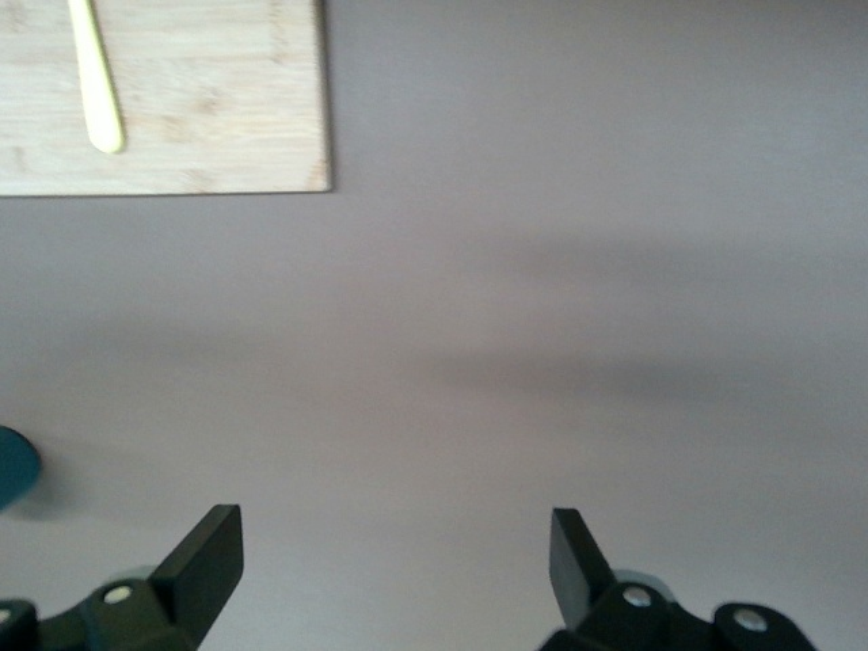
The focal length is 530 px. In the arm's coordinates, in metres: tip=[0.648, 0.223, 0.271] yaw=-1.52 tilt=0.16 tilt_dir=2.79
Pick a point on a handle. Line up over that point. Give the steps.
Handle: pixel (98, 94)
Going straight down, the gripper lands at: (442, 311)
Error right in the image ≈ -0.247 m
Error up in the image ≈ 0.167 m
Image right, in the arm's axes = (cos(yaw), sin(yaw)) = (cos(-1.52), sin(-1.52)) = (0.051, -0.999)
Image up, in the arm's axes = (-sin(yaw), cos(yaw)) = (0.999, 0.051)
Move = error right · image right + error up · image up = -0.247 · (0.051, -0.999) + 0.167 · (0.999, 0.051) = (0.154, 0.255) m
Target = tip + move = (0.648, 0.223) + (0.154, 0.255) = (0.802, 0.478) m
Distance to move = √(0.154² + 0.255²) = 0.298 m
Already lined up (within 0.02 m)? 0.298 ≥ 0.02, so no
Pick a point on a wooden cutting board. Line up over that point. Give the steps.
Wooden cutting board: pixel (219, 77)
Going straight down, the gripper lands at: (442, 311)
Error right in the image ≈ -0.158 m
Error up in the image ≈ 0.177 m
Image right, in the arm's axes = (cos(yaw), sin(yaw)) = (cos(-1.52), sin(-1.52)) = (0.051, -0.999)
Image up, in the arm's axes = (-sin(yaw), cos(yaw)) = (0.999, 0.051)
Move = error right · image right + error up · image up = -0.158 · (0.051, -0.999) + 0.177 · (0.999, 0.051) = (0.169, 0.167) m
Target = tip + move = (0.648, 0.223) + (0.169, 0.167) = (0.817, 0.390) m
Distance to move = √(0.169² + 0.167²) = 0.238 m
Already lined up (within 0.02 m)? 0.238 ≥ 0.02, so no
